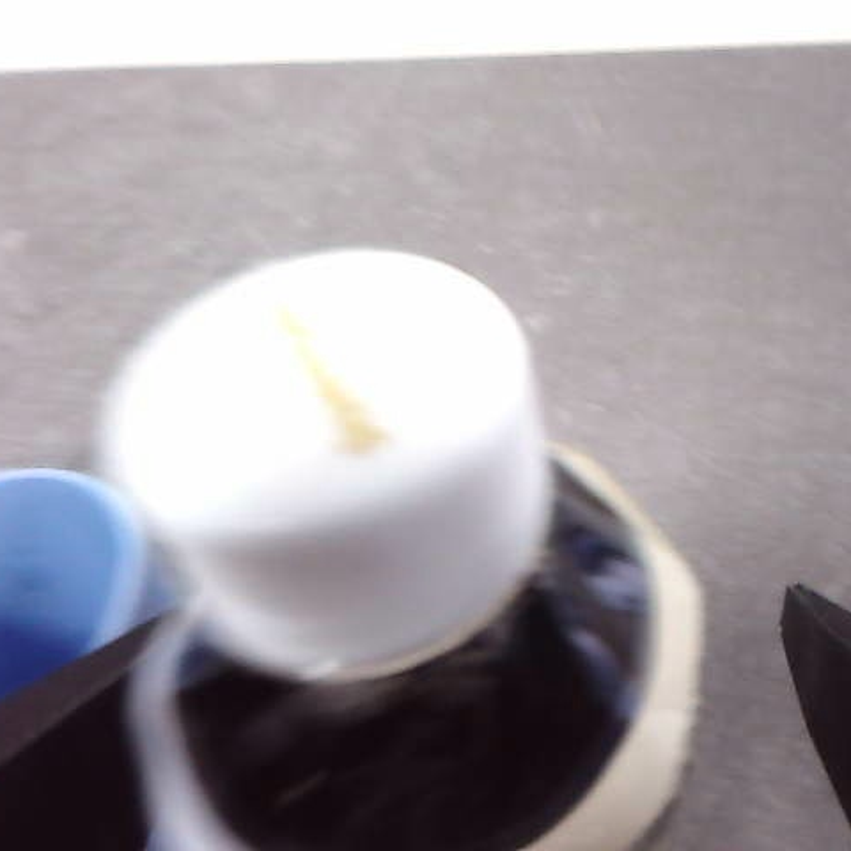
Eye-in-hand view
Q1. Hauling the blue cup over to the white cap at pixel column 323, row 433, which side of the blue cup is the leading side, right or left? Answer in JSON.
A1. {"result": "right"}

Q2. With y measured downward from the top of the image, whose center has the lower y number, the dark oolong bottle at pixel column 435, row 642 or the white cap at pixel column 323, row 433? Answer in JSON.
A2. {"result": "the white cap"}

Q3. If the camera were rotated 180 degrees about its viewing axis, would the blue cup appear to the left of the gripper? Answer in JSON.
A3. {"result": "no"}

Q4. If a robot cleared objects in order of distance from the camera, farthest first, would the dark oolong bottle at pixel column 435, row 642 be cleared before the blue cup? Answer in JSON.
A4. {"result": "no"}

Q5. If you moved straight from the lens to each object at the same pace, which trip, to the white cap at pixel column 323, row 433 or the blue cup, would be slower? Answer in JSON.
A5. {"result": "the blue cup"}

